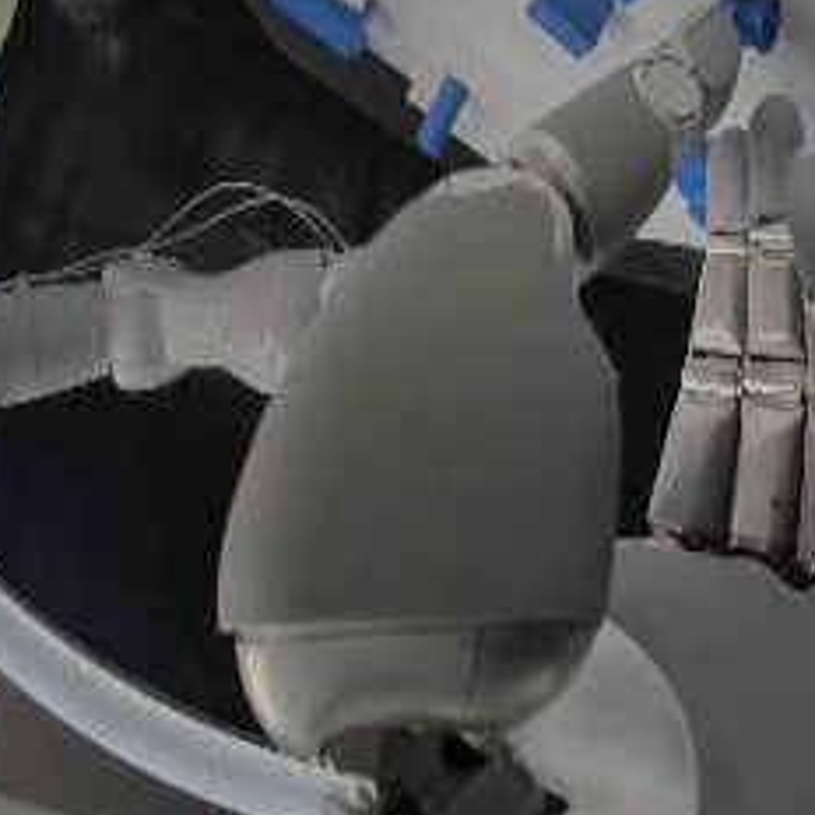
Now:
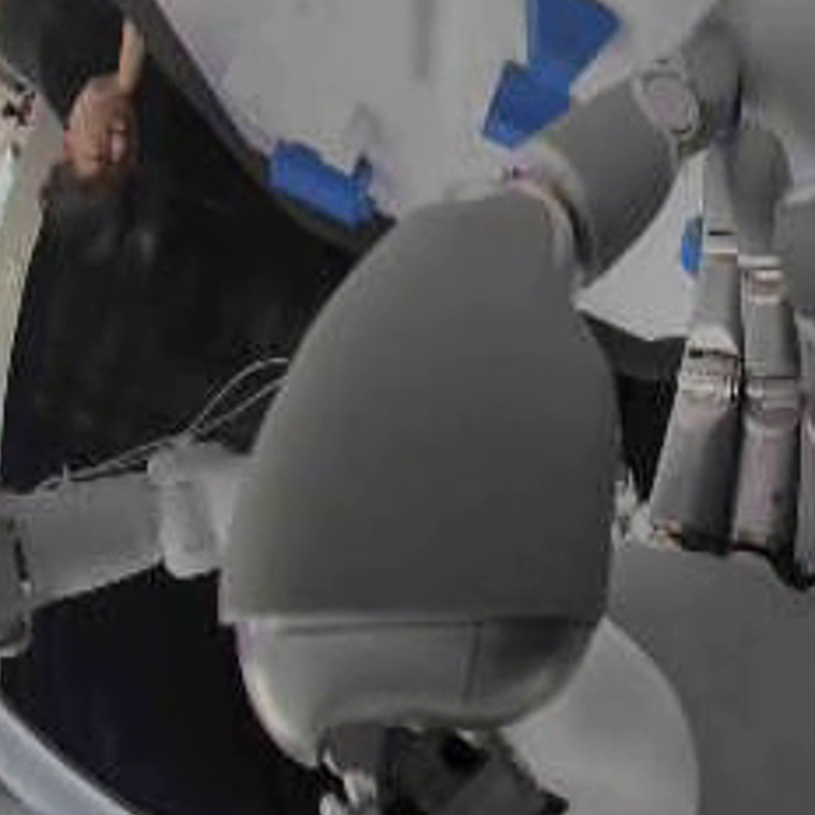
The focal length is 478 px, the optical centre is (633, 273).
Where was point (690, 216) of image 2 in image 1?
hidden
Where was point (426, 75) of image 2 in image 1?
out of view
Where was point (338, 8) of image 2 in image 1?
out of view
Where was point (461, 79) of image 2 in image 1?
out of view
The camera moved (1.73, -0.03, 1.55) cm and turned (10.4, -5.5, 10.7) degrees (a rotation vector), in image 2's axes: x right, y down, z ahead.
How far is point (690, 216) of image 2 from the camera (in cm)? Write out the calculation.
In image 1: hidden, so can't triangulate
Estimated depth ≈ 19.9 cm
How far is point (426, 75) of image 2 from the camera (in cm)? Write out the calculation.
In image 1: out of view, so can't triangulate
Estimated depth ≈ 16.3 cm
